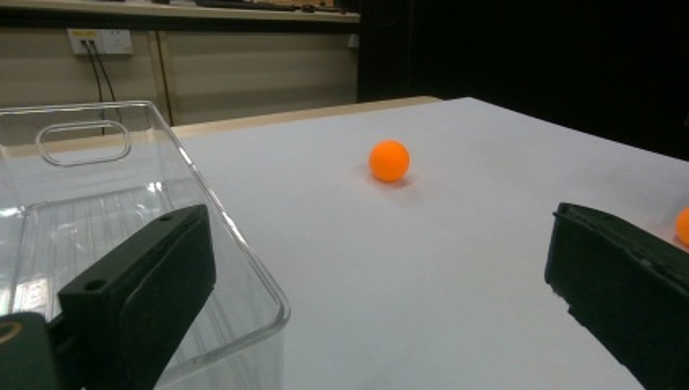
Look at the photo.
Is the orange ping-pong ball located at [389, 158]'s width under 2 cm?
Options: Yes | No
No
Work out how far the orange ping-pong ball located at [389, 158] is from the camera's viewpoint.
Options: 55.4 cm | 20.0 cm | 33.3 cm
33.3 cm
